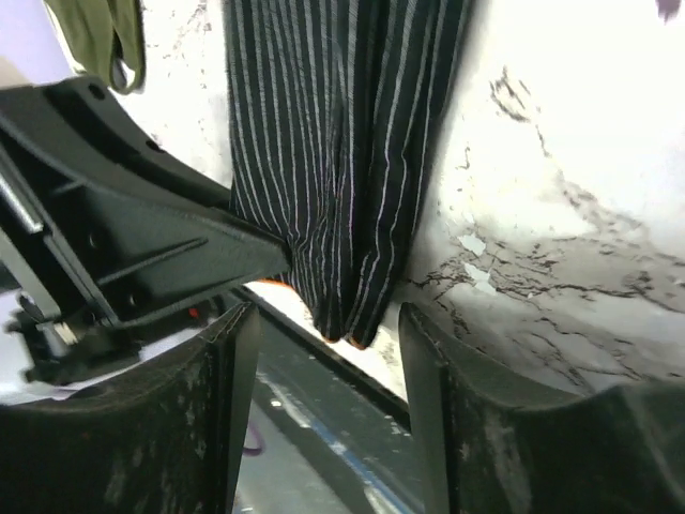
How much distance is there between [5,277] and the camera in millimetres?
183

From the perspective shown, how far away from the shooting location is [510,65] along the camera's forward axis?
9.3 cm

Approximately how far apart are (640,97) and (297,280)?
13.0 centimetres

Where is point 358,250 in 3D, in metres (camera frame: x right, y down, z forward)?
(0.004, -0.004, 0.147)

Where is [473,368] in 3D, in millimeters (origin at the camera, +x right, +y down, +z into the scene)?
(26, 22, 86)

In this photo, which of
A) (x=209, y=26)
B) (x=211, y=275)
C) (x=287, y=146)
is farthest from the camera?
(x=209, y=26)

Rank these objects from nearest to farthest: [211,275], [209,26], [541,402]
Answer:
1. [541,402]
2. [211,275]
3. [209,26]

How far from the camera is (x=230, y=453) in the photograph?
111mm

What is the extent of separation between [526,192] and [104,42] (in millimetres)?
373

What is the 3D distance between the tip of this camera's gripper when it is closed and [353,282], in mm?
15

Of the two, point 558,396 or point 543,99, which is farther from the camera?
point 543,99

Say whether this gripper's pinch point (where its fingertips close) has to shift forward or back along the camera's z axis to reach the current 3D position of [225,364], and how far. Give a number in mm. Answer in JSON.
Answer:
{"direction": "back", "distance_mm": 43}

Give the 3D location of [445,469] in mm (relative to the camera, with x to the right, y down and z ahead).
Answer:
(19, 41, 81)

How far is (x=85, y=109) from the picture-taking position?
0.172 meters

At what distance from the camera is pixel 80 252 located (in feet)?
0.546

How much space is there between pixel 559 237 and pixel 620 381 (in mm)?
37

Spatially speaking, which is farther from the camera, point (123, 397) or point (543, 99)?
point (543, 99)

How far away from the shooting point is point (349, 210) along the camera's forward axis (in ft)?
0.447

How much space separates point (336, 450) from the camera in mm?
271

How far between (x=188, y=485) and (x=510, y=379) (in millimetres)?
66

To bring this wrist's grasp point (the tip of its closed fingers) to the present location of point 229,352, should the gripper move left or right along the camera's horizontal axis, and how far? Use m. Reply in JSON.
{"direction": "left", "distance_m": 0.024}

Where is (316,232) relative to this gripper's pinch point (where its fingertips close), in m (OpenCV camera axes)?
(-0.005, -0.030, 0.010)

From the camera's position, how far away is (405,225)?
0.437 ft

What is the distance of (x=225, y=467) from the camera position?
106mm

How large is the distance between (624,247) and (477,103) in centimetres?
4.7

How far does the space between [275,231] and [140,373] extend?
3.72 inches

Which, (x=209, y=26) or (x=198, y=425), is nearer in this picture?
(x=198, y=425)
